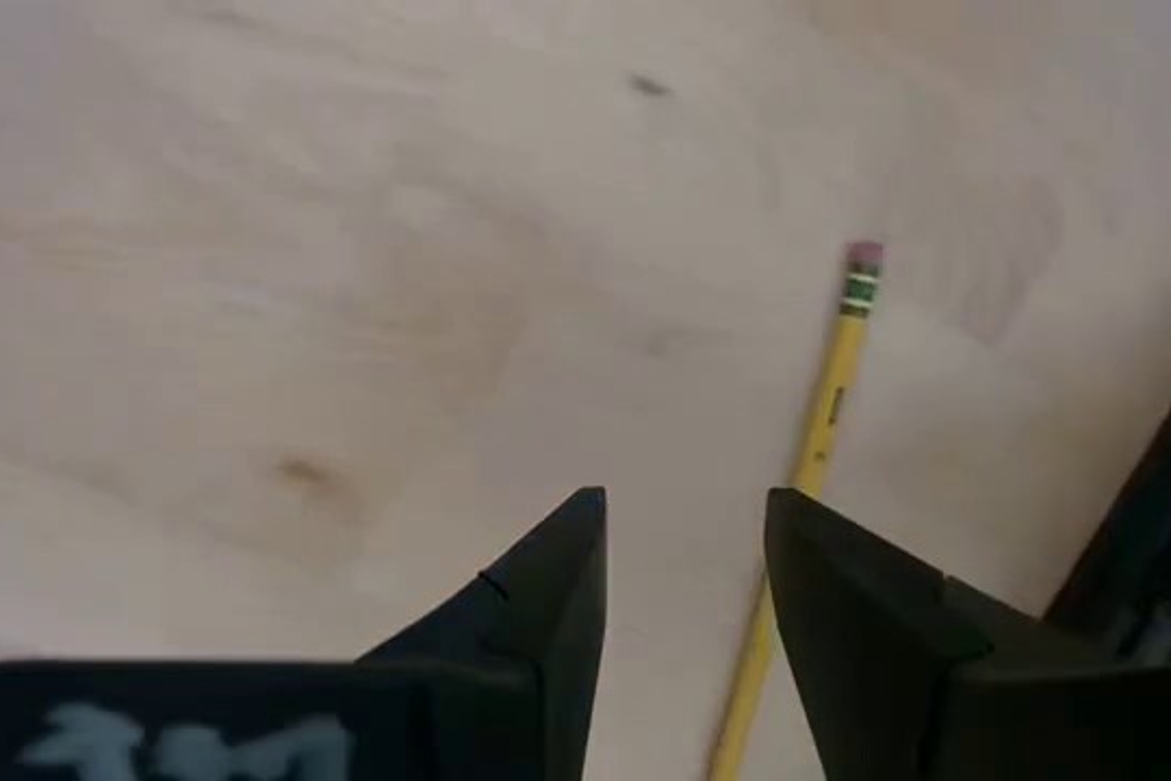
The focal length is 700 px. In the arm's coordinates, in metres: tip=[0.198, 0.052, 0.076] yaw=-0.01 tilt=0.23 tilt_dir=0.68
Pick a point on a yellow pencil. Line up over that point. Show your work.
Yellow pencil: at (866, 252)
Spot straight below the gripper: (599, 395)
Error right in the image ≈ 0.076 m
Error up in the image ≈ 0.038 m
Image right, in the arm's axes = (cos(yaw), sin(yaw)) = (cos(-0.01), sin(-0.01)) = (1.000, -0.010)
Image up, in the arm's axes = (-sin(yaw), cos(yaw)) = (0.010, 1.000)
Move = error right × image right + error up × image up = 0.076 × (1.000, -0.010) + 0.038 × (0.010, 1.000) = (0.076, 0.037) m
New position = tip + move = (0.198, 0.052) + (0.076, 0.037) = (0.274, 0.089) m
Length of the move = √(0.076² + 0.037²) = 0.085 m
Lined up already (within 0.02 m)? 0.085 ≥ 0.02, so no
